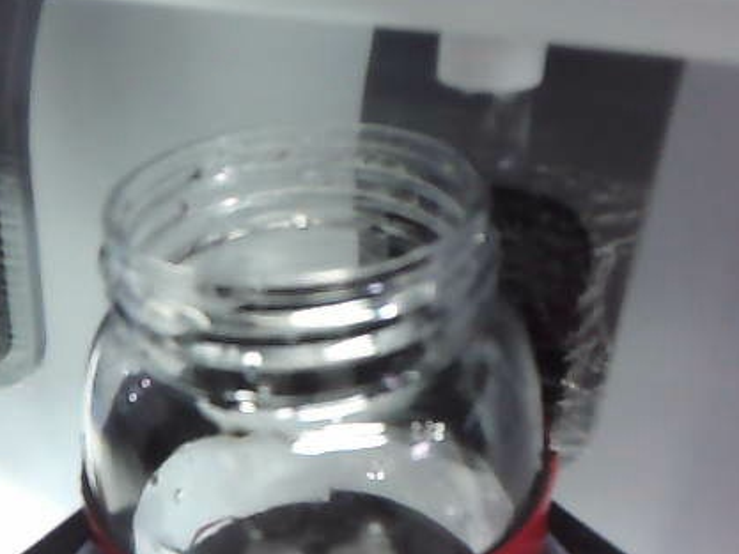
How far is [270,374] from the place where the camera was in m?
0.09

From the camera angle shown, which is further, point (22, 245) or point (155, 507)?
point (22, 245)

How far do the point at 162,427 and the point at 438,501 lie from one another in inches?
1.23

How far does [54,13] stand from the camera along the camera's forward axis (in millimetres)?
144

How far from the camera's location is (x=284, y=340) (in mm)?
86

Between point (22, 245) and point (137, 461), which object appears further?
point (22, 245)

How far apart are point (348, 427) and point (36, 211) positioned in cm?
10.4

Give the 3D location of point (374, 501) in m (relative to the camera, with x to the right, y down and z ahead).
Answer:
(0.001, 0.024, 0.084)

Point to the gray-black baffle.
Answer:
(580, 250)

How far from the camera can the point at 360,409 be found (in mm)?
88

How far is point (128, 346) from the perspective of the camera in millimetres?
90

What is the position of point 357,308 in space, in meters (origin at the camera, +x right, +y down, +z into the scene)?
(-0.001, 0.004, 0.088)

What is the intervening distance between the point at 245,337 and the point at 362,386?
0.01m

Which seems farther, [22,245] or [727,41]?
[22,245]

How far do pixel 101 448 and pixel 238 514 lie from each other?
0.02 metres

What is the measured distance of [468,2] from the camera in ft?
0.24

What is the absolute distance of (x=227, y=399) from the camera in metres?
0.09

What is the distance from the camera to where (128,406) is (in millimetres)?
89
